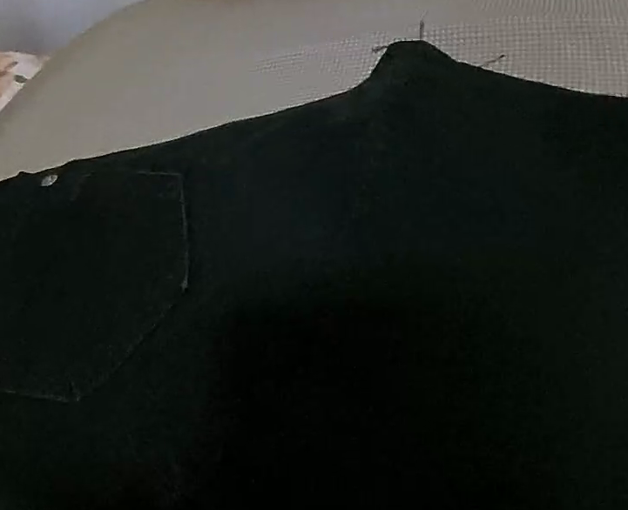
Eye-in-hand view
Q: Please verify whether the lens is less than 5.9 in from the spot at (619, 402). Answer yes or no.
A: Yes
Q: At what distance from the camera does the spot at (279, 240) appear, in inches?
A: 7.4 in
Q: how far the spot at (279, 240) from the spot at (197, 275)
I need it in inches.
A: 1.3 in
